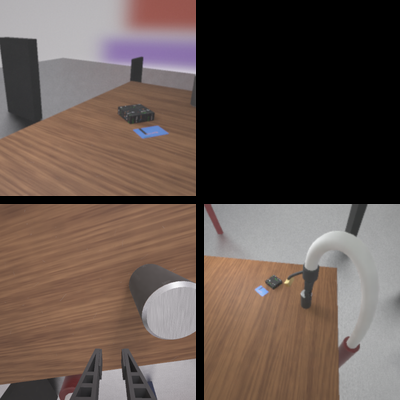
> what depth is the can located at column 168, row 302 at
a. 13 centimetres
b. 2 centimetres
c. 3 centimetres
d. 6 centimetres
a. 13 centimetres
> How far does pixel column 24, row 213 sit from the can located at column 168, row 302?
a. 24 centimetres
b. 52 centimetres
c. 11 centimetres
a. 24 centimetres
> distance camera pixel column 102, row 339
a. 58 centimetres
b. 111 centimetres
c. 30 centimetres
c. 30 centimetres
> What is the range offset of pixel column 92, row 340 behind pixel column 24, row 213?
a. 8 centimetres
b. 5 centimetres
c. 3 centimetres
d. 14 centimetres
a. 8 centimetres
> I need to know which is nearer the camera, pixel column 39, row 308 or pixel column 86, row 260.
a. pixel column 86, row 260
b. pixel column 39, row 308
a. pixel column 86, row 260
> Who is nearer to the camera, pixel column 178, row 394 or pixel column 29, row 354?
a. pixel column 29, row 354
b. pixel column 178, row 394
a. pixel column 29, row 354
